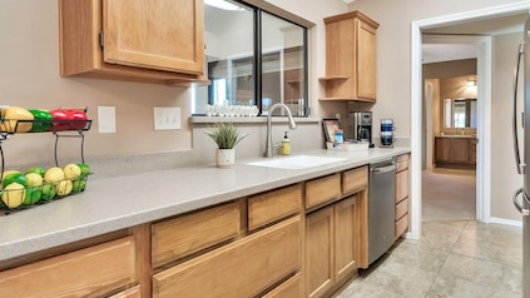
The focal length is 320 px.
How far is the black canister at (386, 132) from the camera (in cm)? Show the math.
Edge pixels: (387, 118), (387, 146)
True size ~ 26.7 cm
Apparent size = 146 - 118 = 28 px
Distance = focal length * true size / apparent size = 320 * 26.7 / 28 = 305.1 cm
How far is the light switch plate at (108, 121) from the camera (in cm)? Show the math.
Edge pixels: (106, 106), (107, 133)
True size ~ 12.7 cm
Apparent size = sqrt((107 - 106)**2 + (133 - 106)**2) = 27 px
Distance = focal length * true size / apparent size = 320 * 12.7 / 27 = 150.5 cm
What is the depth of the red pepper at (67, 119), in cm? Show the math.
Edge pixels: (52, 121), (89, 119)
True size ~ 12.9 cm
Apparent size = sqrt((89 - 52)**2 + (121 - 119)**2) = 37 px
Distance = focal length * true size / apparent size = 320 * 12.9 / 37 = 111.6 cm
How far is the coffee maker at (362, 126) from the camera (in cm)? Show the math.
Edge pixels: (370, 111), (370, 145)
True size ~ 34.7 cm
Apparent size = 145 - 111 = 34 px
Distance = focal length * true size / apparent size = 320 * 34.7 / 34 = 326.6 cm
